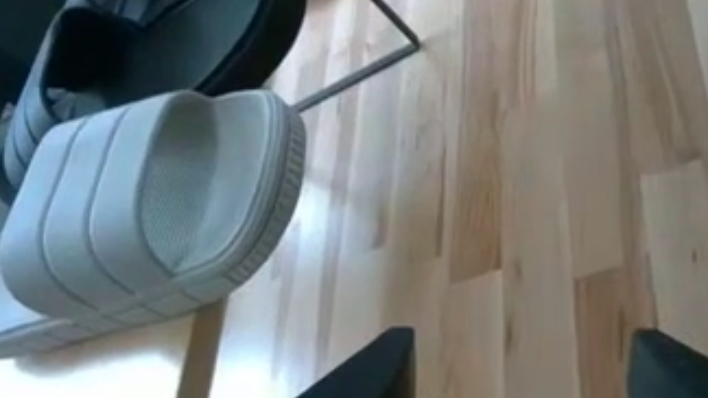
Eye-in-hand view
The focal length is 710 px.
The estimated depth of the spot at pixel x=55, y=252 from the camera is 31 centimetres.
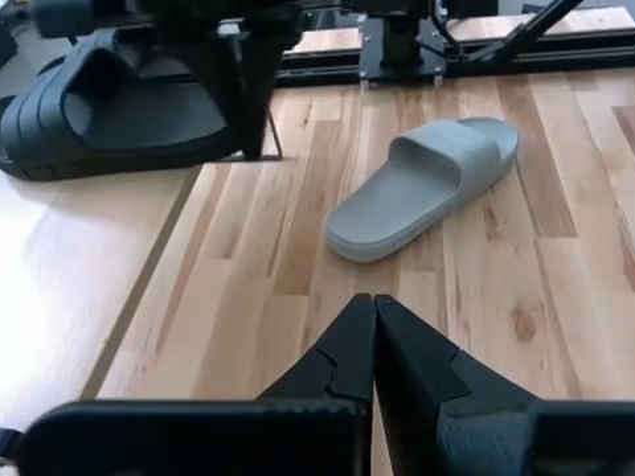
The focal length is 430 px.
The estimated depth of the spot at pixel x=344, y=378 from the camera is 6 centimetres.
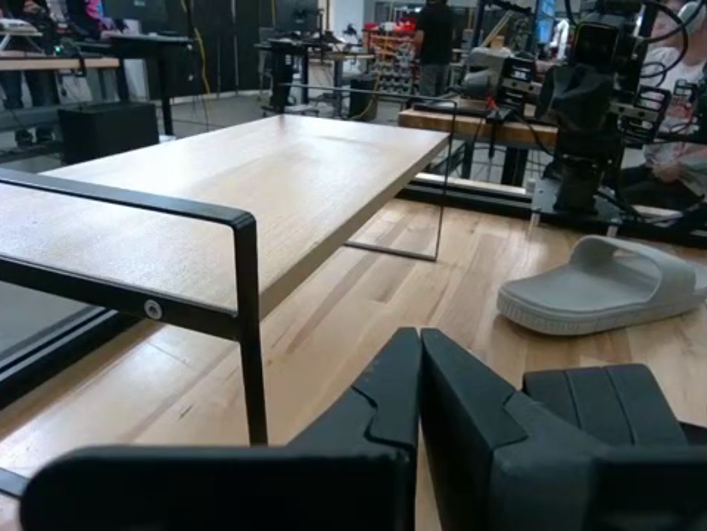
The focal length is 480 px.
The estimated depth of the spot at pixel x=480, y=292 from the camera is 50 centimetres.
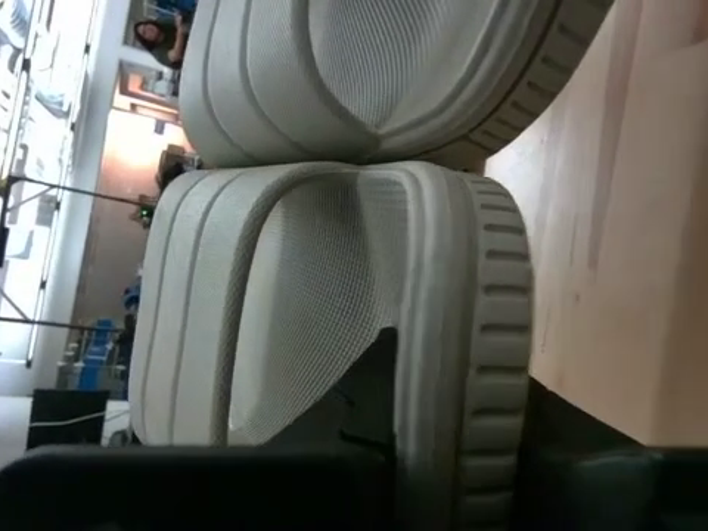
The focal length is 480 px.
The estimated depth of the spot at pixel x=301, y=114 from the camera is 11 centimetres.
